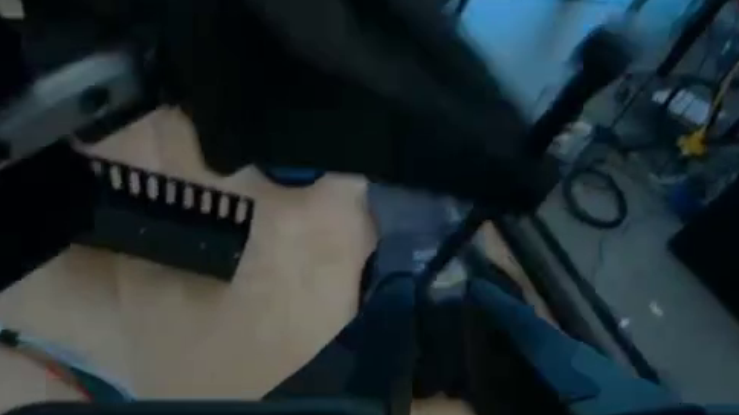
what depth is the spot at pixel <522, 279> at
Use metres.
0.47 metres
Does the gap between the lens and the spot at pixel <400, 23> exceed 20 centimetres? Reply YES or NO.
NO
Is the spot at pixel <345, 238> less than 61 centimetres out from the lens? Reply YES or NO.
YES
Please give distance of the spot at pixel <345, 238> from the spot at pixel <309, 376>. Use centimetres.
39 centimetres
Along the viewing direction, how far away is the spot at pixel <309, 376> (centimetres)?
6 centimetres
